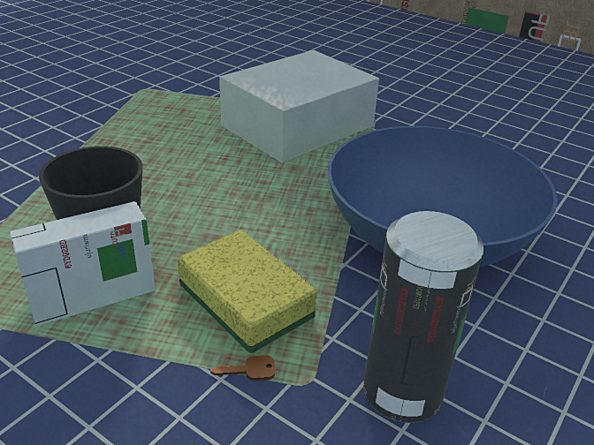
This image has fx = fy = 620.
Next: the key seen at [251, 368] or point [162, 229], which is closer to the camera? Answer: the key seen at [251, 368]
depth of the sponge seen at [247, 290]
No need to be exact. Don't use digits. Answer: four hundred fifty-five millimetres
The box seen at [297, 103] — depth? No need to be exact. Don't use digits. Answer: six hundred forty-one millimetres
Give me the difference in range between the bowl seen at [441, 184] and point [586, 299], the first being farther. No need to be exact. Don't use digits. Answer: one hundred four millimetres
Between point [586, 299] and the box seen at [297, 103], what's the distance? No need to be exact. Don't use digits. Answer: three hundred twenty-eight millimetres
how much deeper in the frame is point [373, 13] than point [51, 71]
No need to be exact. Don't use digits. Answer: two hundred sixty-five millimetres
